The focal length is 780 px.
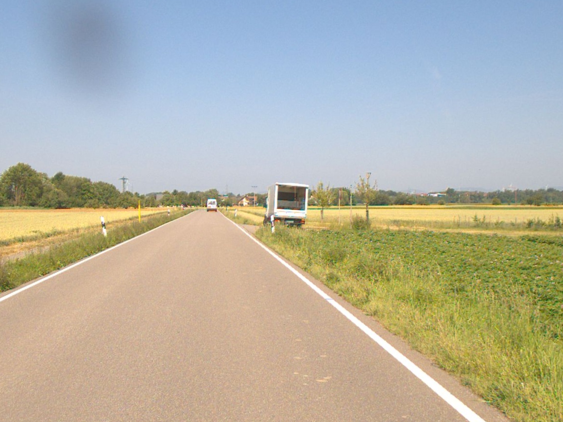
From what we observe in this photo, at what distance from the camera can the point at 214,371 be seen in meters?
7.08

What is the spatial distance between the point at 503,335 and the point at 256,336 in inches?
110

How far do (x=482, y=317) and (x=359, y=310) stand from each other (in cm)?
234

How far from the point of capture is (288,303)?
11788 mm

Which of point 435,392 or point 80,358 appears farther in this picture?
point 80,358

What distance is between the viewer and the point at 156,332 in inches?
356

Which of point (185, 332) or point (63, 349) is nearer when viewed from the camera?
point (63, 349)

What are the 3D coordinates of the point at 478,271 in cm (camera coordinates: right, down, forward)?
(438, 129, 1782)

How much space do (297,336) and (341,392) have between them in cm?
267

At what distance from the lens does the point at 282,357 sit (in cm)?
774

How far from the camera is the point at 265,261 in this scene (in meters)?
20.2

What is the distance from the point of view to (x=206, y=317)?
10.2 metres

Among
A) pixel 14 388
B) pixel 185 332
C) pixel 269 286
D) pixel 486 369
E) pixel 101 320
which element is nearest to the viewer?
pixel 14 388

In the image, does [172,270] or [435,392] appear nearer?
[435,392]

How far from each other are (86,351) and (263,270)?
9668 mm

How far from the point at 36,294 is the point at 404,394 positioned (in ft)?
28.5

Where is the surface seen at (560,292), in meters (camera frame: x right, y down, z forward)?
(4.75, 1.33, 13.78)

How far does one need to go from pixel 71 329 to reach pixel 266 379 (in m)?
3.66

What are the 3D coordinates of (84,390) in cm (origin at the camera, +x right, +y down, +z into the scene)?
(-163, 142, 644)

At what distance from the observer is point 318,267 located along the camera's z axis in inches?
665

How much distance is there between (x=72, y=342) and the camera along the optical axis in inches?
339

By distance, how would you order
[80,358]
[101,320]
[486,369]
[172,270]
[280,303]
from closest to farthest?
[486,369], [80,358], [101,320], [280,303], [172,270]

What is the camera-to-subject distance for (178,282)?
14.7 metres
